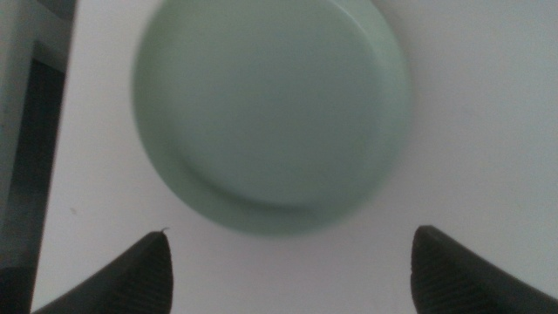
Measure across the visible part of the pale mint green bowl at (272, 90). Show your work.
Actual size ≈ 18.8 cm
Edge pixels: (135, 116), (408, 116)
Size in the image = 408 − 135 = 273 px
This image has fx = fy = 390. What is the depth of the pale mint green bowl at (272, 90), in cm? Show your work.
Distance = focal length × actual size ÷ size in the image = 390 × 18.8 ÷ 273 = 26.9 cm
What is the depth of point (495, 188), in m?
0.290
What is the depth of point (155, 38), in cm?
26.1
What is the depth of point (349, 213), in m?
0.275
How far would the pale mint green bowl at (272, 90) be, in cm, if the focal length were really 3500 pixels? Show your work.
Distance = focal length × actual size ÷ size in the image = 3500 × 18.8 ÷ 273 = 241.0 cm
